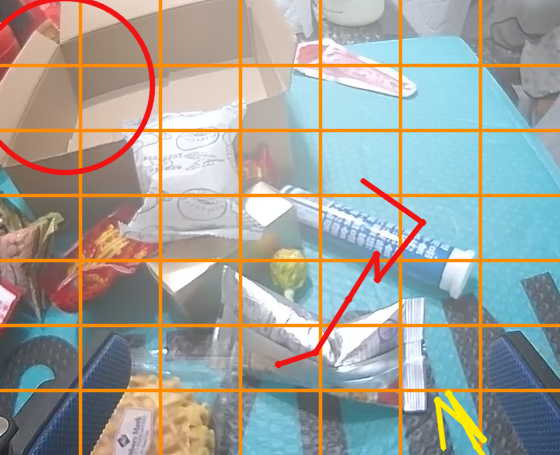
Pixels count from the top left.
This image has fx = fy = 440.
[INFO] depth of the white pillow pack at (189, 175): 24.8 cm.
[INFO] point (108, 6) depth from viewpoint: 44.3 cm.
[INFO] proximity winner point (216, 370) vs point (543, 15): Point (216, 370).
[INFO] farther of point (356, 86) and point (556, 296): Point (356, 86).
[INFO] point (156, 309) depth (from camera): 29.3 cm.
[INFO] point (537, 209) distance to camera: 30.0 cm.
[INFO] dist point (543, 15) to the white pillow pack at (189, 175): 216.7 cm.
